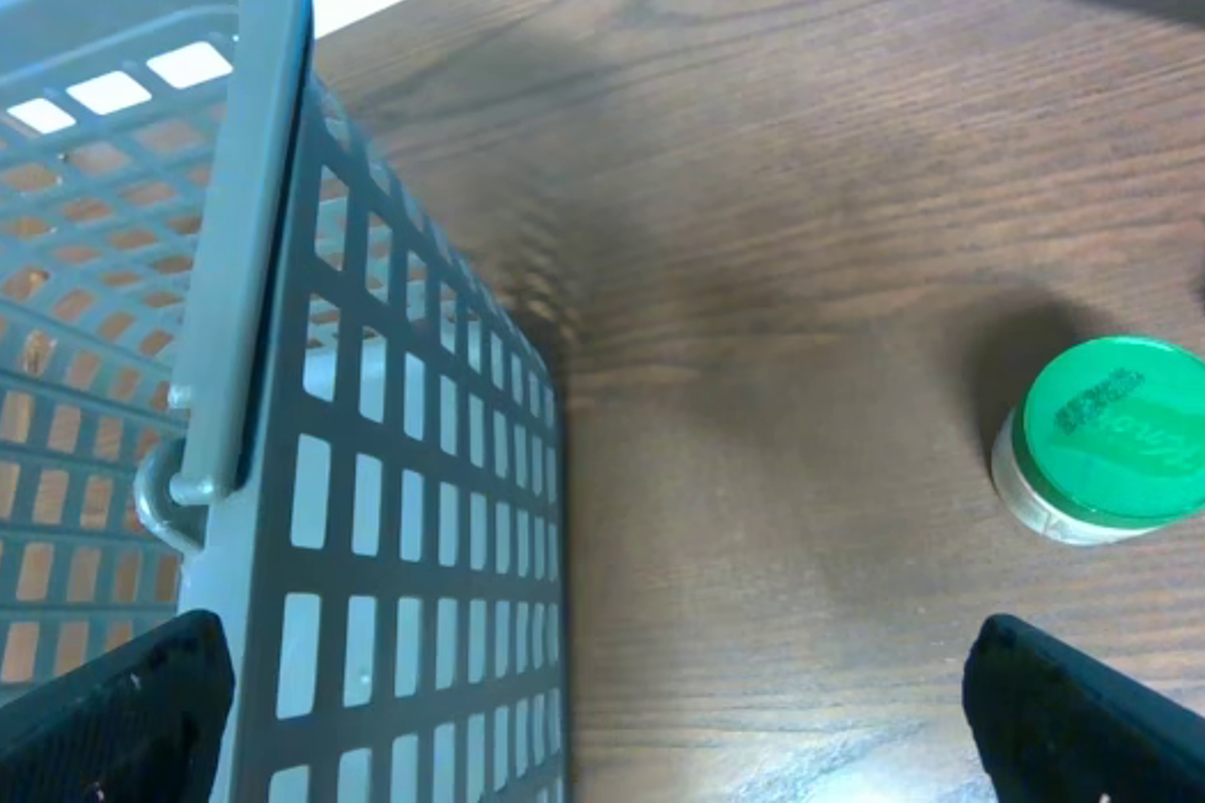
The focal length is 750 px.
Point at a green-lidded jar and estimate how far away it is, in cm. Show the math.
Location: (1123, 439)
Opposite edges: (1077, 345), (1151, 528)
Size in the image = √((1151 − 1077)² + (528 − 345)²) = 197 px
Physical size ≈ 6.5 cm
Depth = focal length × physical size / size in the image = 750 × 6.5 / 197 = 24.7 cm
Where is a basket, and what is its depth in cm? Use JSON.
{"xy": [210, 404], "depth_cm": 12.9}
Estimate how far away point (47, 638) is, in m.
0.35
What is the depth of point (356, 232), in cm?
20.2
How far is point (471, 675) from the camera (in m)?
0.24
